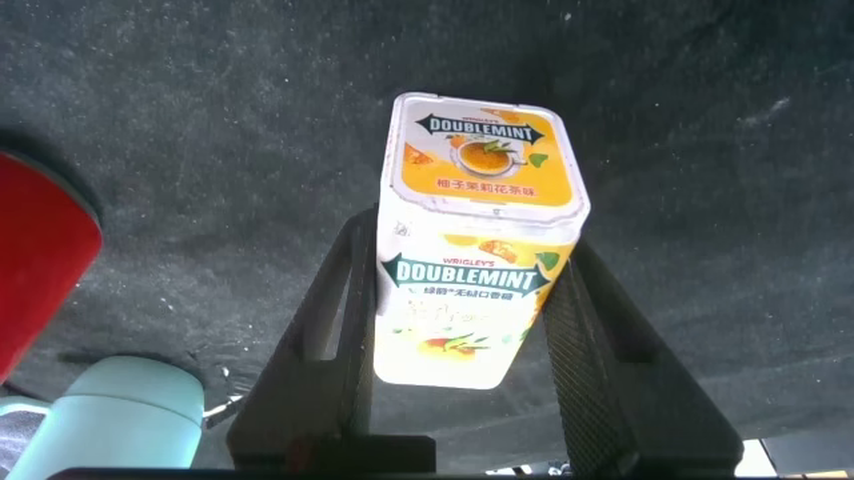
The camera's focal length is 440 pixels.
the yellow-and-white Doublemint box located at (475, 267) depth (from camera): 10.3 centimeters
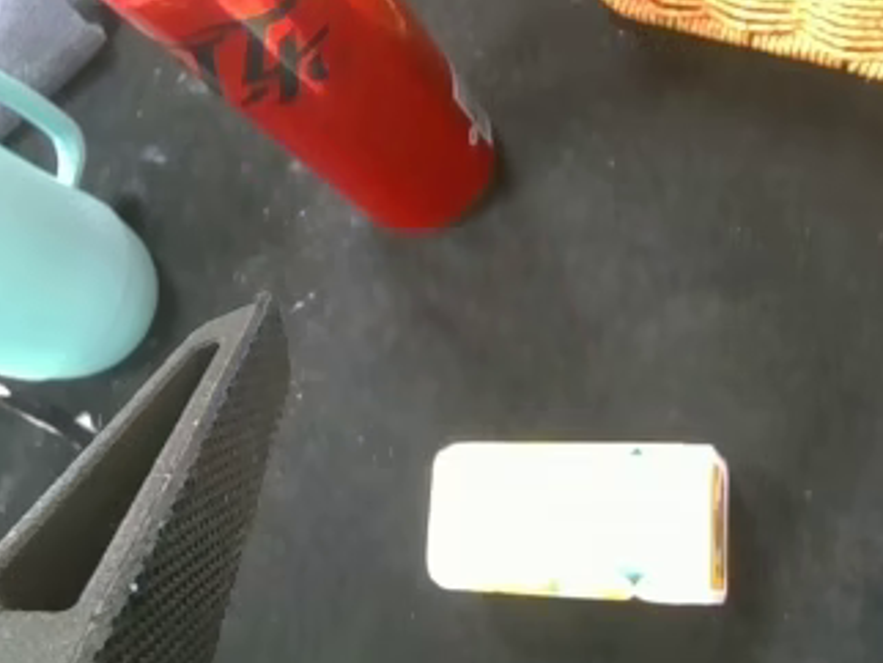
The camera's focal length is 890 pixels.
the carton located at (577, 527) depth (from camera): 23.7 centimeters
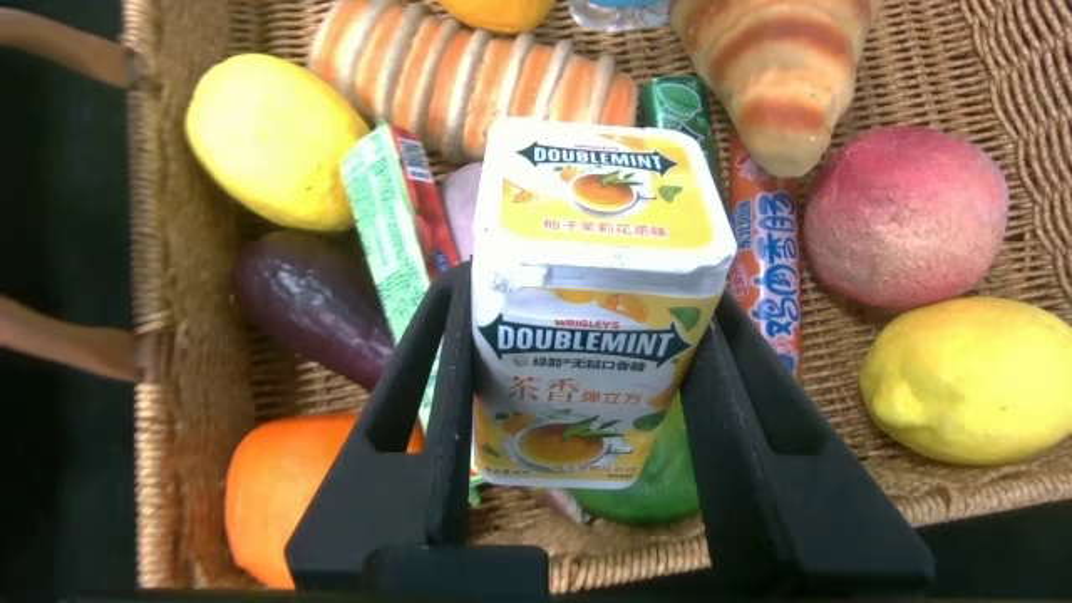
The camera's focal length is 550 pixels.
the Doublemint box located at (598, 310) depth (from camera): 10.2 centimeters
